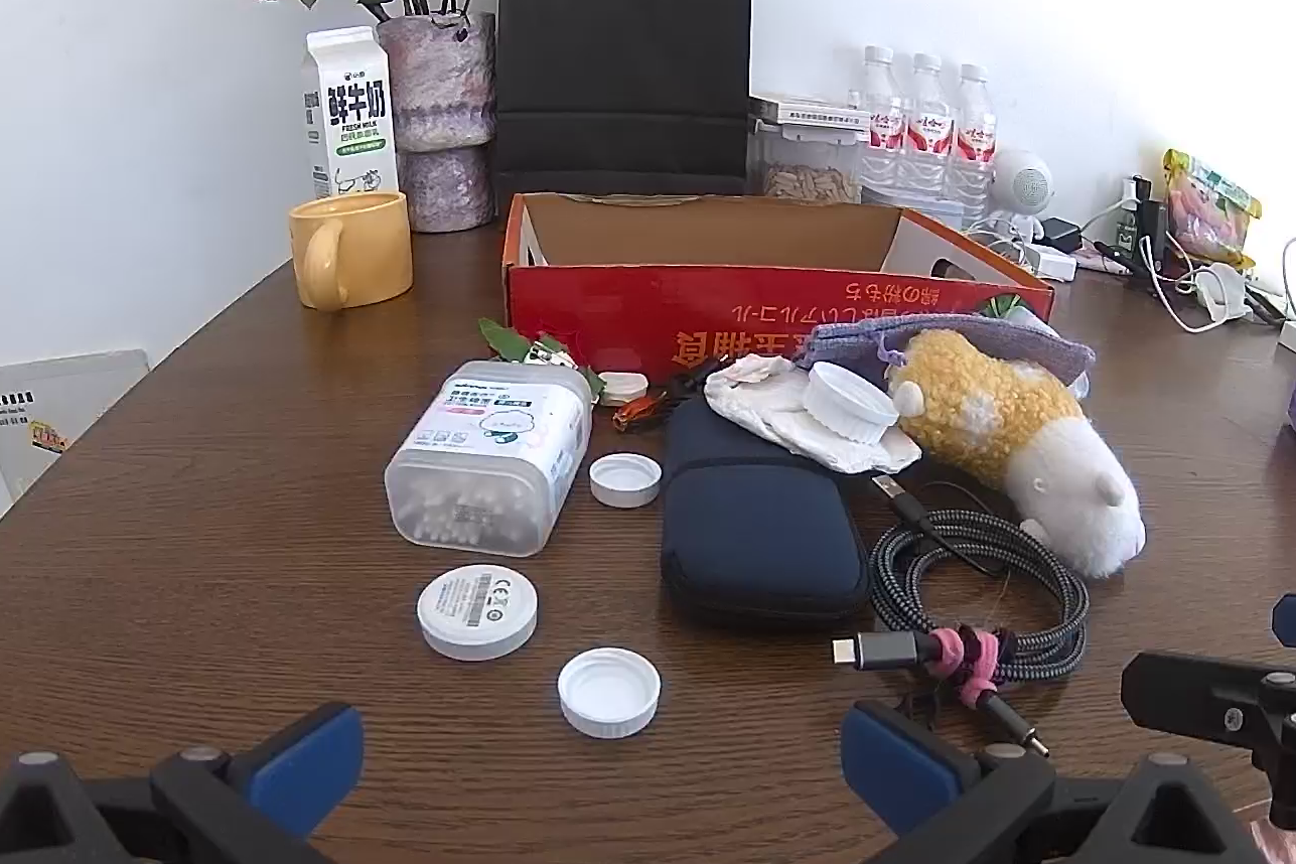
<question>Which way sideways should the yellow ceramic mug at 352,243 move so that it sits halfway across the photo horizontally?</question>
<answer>right</answer>
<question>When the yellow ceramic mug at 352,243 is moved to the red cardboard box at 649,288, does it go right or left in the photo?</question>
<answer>right</answer>
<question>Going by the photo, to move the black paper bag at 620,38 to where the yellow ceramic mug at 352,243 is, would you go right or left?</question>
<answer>left</answer>
